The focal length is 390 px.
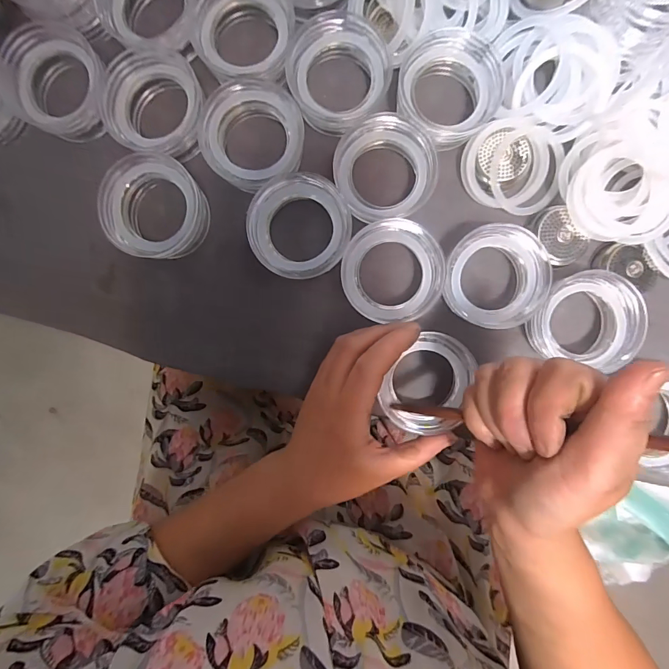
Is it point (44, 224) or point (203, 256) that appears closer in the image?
point (203, 256)

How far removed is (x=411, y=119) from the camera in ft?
0.87

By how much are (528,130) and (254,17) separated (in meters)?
0.21

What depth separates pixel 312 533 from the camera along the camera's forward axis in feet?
0.93

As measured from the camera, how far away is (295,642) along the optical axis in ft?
0.68

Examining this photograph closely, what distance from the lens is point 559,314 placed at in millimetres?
288

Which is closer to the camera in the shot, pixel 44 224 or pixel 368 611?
pixel 368 611

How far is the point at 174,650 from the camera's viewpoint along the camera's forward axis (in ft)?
0.64

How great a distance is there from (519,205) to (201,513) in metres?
0.32

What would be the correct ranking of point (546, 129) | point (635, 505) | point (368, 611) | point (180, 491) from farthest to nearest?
point (635, 505)
point (180, 491)
point (546, 129)
point (368, 611)

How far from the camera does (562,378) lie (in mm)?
165

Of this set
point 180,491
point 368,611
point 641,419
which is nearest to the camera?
point 641,419

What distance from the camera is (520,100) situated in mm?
268

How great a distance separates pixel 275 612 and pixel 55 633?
5.14 inches

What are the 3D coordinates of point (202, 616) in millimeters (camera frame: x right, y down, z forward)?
(-73, 156, 216)

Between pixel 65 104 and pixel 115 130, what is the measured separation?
7.4 cm

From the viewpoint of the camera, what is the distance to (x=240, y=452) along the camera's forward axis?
418mm

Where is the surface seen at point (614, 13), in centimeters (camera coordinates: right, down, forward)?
(18.1, -20.8, 25.2)

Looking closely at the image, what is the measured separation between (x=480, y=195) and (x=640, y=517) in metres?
0.69

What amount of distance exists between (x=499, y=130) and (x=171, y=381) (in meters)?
0.41

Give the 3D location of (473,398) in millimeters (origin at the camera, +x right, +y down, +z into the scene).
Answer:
(73, 33, 204)

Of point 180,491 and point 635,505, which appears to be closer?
point 180,491

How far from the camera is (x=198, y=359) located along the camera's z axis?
30.0 centimetres
